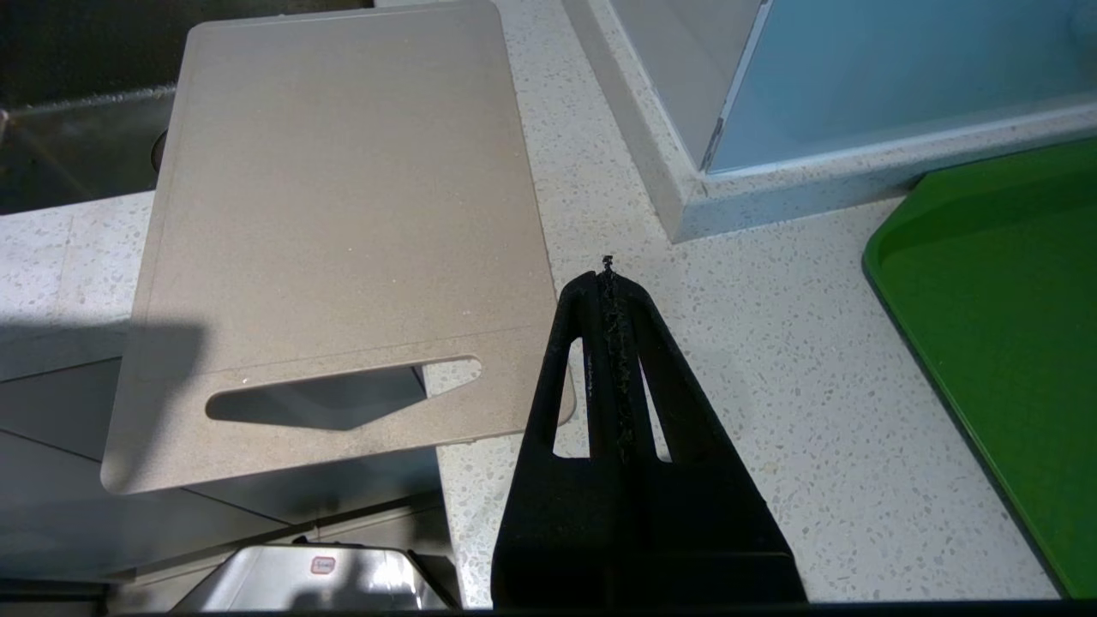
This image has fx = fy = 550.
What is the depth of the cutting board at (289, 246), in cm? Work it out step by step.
Actual span ≈ 25.1 cm
Edges: (142, 259), (540, 226)
Span in pixels = √((540 − 142)² + (259 − 226)²) = 399 px
Depth = focal length × actual span / span in pixels = 550 × 25.1 / 399 = 34.6 cm
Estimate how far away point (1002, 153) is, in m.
0.36
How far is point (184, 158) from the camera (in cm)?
38.4
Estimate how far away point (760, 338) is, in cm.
31.9
